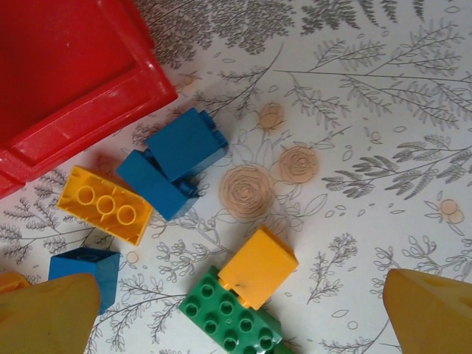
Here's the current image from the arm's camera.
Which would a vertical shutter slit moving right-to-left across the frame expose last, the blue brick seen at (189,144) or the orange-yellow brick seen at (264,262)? the blue brick
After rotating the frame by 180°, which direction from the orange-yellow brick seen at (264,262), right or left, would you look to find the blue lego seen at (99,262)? right
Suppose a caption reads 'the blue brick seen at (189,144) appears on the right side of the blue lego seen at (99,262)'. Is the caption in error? no
